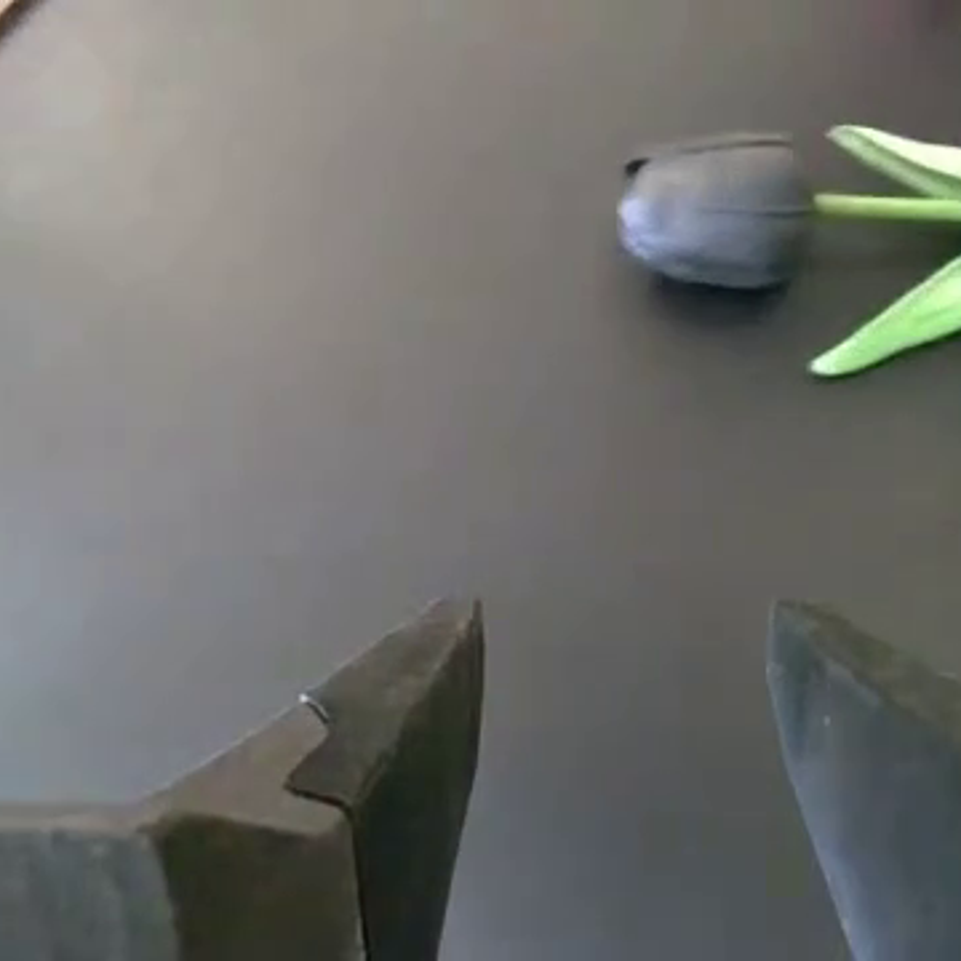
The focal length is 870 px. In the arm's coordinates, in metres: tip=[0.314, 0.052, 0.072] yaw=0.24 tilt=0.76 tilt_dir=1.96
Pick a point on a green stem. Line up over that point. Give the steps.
Green stem: pixel (839, 204)
Where the gripper would land: (662, 725)
Offset right in the picture ~ 0.048 m
Offset up in the picture ~ 0.115 m
Picture right, in the arm's axes = (cos(yaw), sin(yaw)) = (cos(0.24), sin(0.24)) = (0.971, 0.238)
Picture up, in the arm's axes = (-sin(yaw), cos(yaw)) = (-0.238, 0.971)
Move = offset right * picture right + offset up * picture up = 0.048 * (0.971, 0.238) + 0.115 * (-0.238, 0.971) = (0.019, 0.123) m
New position = tip + move = (0.314, 0.052) + (0.019, 0.123) = (0.333, 0.175) m
Distance to move = sqrt(0.019**2 + 0.123**2) = 0.124 m
Lined up already (within 0.02 m)? 0.124 >= 0.02, so no
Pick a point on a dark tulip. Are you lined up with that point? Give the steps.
Dark tulip: pixel (716, 209)
Where the gripper would land: (662, 725)
Offset right in the picture ~ 0.018 m
Offset up in the picture ~ 0.105 m
Picture right, in the arm's axes = (cos(yaw), sin(yaw)) = (cos(0.24), sin(0.24)) = (0.971, 0.238)
Picture up, in the arm's axes = (-sin(yaw), cos(yaw)) = (-0.238, 0.971)
Move = offset right * picture right + offset up * picture up = 0.018 * (0.971, 0.238) + 0.105 * (-0.238, 0.971) = (-0.008, 0.106) m
New position = tip + move = (0.314, 0.052) + (-0.008, 0.106) = (0.306, 0.158) m
Distance to move = sqrt((-0.008)**2 + 0.106**2) = 0.106 m
Lined up (within 0.02 m)? 0.106 >= 0.02, so no
